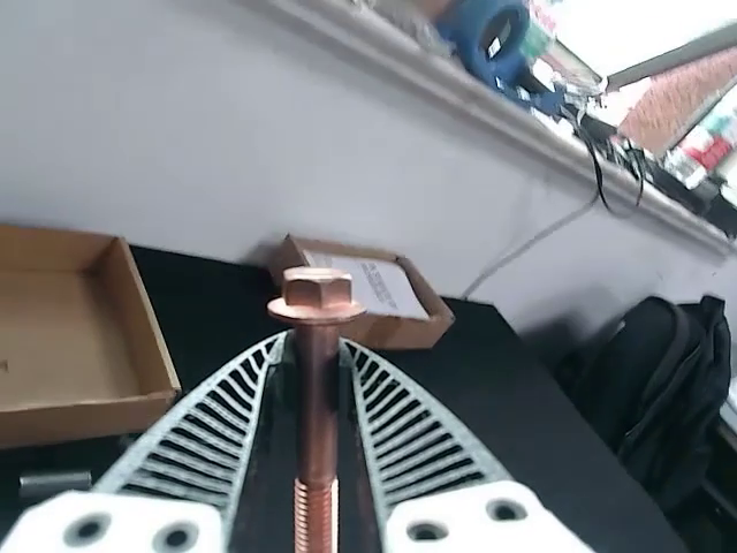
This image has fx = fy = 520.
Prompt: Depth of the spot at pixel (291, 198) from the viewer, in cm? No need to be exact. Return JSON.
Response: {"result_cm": 51}

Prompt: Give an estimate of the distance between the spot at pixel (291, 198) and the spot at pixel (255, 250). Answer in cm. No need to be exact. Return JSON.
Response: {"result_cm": 7}

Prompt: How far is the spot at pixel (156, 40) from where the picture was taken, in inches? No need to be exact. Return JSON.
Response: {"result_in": 15}

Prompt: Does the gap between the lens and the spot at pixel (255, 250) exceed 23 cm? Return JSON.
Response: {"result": true}

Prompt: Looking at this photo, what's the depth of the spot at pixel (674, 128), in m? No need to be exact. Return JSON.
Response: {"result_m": 1.01}

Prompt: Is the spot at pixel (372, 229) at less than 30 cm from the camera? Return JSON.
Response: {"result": false}

